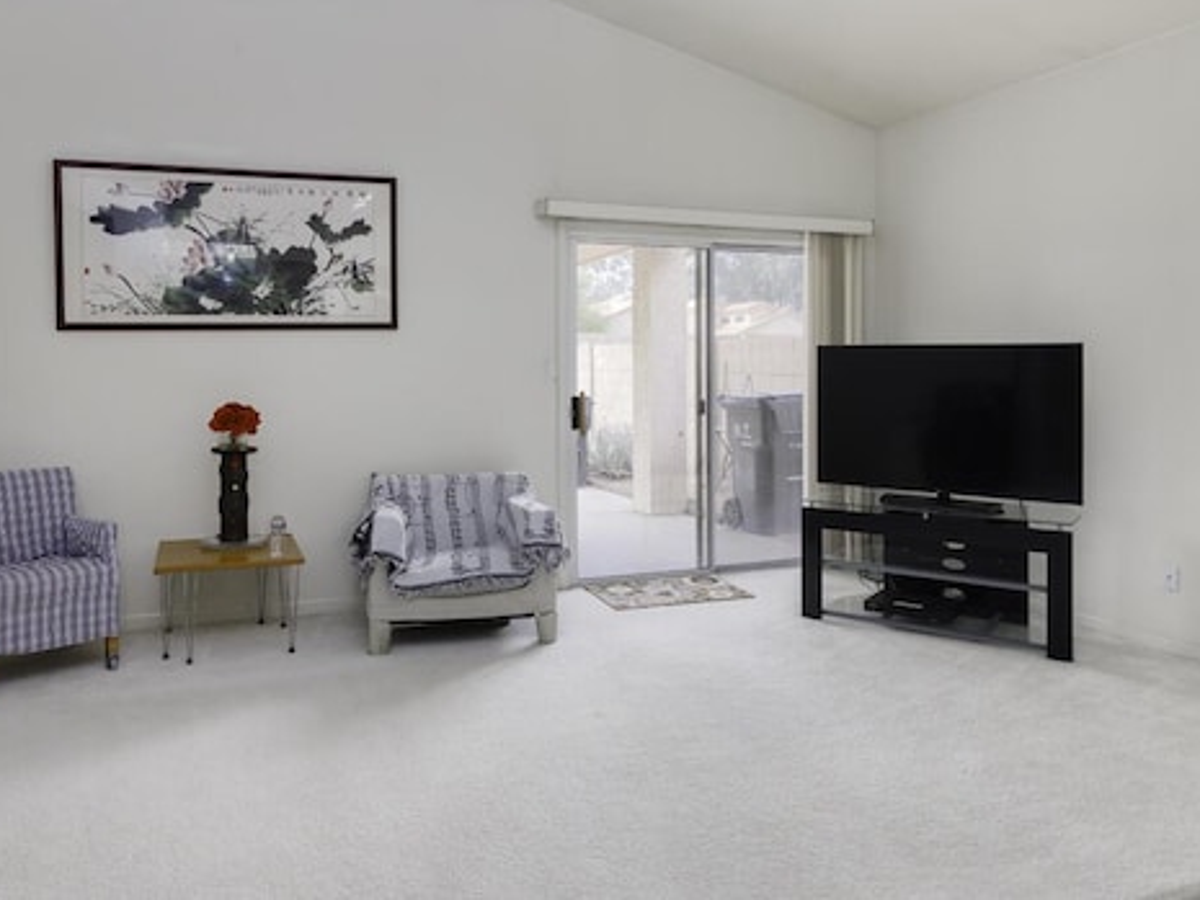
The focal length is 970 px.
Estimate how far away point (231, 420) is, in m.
4.363
